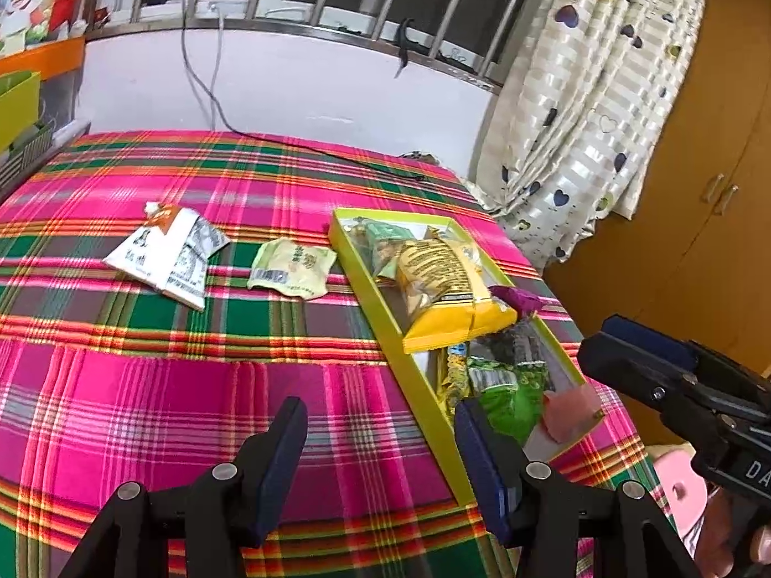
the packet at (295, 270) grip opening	2.5in
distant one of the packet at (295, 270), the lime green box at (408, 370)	The packet
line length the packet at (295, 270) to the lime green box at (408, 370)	4.7in
